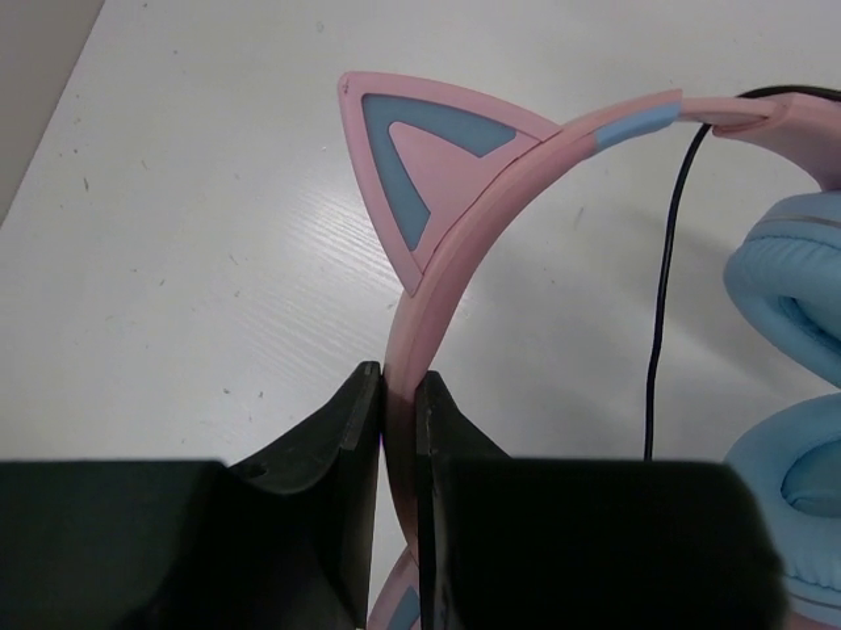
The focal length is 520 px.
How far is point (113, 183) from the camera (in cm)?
36.6
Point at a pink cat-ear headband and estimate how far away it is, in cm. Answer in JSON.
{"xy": [451, 160], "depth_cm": 12.6}
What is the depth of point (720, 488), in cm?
3.2
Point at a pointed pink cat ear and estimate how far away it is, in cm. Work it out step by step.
Location: (430, 143)
Endpoints: (341, 81), (474, 200)
Size in the image = sqrt((474 - 341)^2 + (200 - 81)^2) = 178 px
Physical size ≈ 4.4 cm
Depth = focal length * physical size / size in the image = 520 * 4.4 / 178 = 12.9 cm
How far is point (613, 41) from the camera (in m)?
0.324
